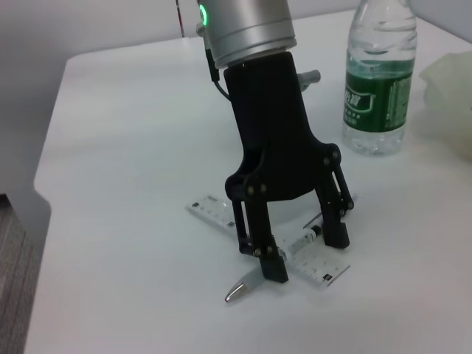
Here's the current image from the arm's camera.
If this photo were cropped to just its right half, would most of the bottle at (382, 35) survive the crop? yes
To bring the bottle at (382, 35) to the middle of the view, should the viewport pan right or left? right
